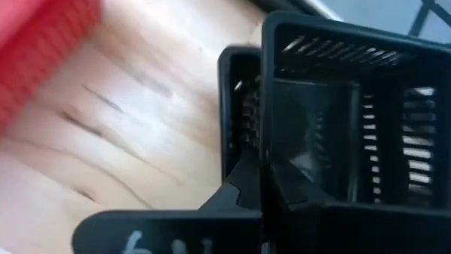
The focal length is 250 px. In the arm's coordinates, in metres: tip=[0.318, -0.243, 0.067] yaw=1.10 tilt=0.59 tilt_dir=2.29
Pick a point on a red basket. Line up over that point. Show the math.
Red basket: at (43, 13)
Going straight down, the gripper lands at: (222, 164)
Gap right in the image ≈ -0.093 m
Gap up in the image ≈ 0.061 m
Image right, in the arm's axes = (cos(yaw), sin(yaw)) = (cos(1.10), sin(1.10)) = (0.454, 0.891)
Image up, in the arm's axes = (-sin(yaw), cos(yaw)) = (-0.891, 0.454)
Move = gap right × image right + gap up × image up = -0.093 × (0.454, 0.891) + 0.061 × (-0.891, 0.454) = (-0.097, -0.055) m
Target = tip + move = (0.318, -0.243) + (-0.097, -0.055) = (0.221, -0.298) m
Distance to move = √((-0.097)² + (-0.055)²) = 0.112 m
Lined up before the move (within 0.02 m)? 0.112 ≥ 0.02, so no
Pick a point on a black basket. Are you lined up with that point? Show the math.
Black basket: at (403, 69)
Going straight down, the gripper lands at: (222, 164)
Gap right in the image ≈ 0.090 m
Gap up in the image ≈ 0.054 m
Image right, in the arm's axes = (cos(yaw), sin(yaw)) = (cos(1.10), sin(1.10)) = (0.454, 0.891)
Image up, in the arm's axes = (-sin(yaw), cos(yaw)) = (-0.891, 0.454)
Move = gap right × image right + gap up × image up = 0.090 × (0.454, 0.891) + 0.054 × (-0.891, 0.454) = (-0.007, 0.105) m
Target = tip + move = (0.318, -0.243) + (-0.007, 0.105) = (0.311, -0.138) m
Distance to move = √((-0.007)² + 0.105²) = 0.105 m
Lined up (within 0.02 m)? 0.105 ≥ 0.02, so no
